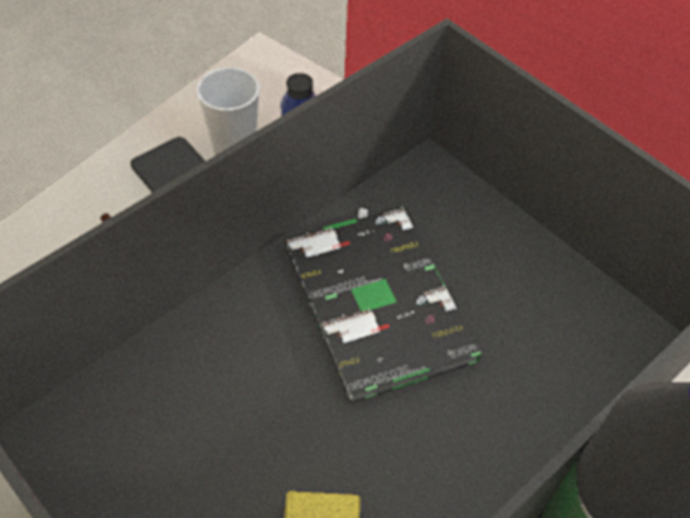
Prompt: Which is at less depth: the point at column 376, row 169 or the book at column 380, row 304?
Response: The book at column 380, row 304

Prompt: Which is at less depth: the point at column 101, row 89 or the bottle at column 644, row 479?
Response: The bottle at column 644, row 479

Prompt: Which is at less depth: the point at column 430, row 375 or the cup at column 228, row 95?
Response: The point at column 430, row 375

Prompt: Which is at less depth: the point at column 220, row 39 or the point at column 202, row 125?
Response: The point at column 202, row 125

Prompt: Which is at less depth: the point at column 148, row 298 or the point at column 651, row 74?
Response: The point at column 148, row 298

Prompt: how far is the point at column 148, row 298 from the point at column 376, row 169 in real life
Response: ~31.3 centimetres

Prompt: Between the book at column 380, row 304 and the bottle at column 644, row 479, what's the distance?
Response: ~37.1 centimetres

